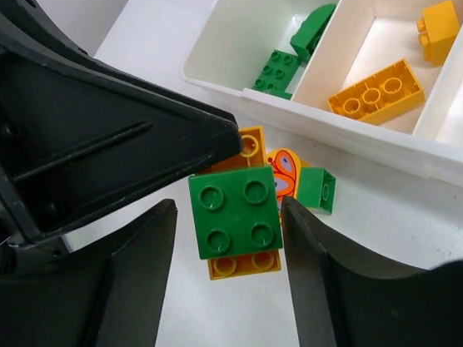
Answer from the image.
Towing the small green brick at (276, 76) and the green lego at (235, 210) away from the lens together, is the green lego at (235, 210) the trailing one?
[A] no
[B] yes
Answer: [B]
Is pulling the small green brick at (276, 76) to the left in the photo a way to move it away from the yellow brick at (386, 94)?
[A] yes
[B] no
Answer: [A]
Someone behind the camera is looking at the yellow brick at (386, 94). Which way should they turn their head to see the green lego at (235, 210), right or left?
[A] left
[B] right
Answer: [A]
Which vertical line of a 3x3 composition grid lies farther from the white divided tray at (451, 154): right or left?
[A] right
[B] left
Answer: [B]
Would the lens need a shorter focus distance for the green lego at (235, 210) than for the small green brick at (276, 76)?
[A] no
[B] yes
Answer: [B]
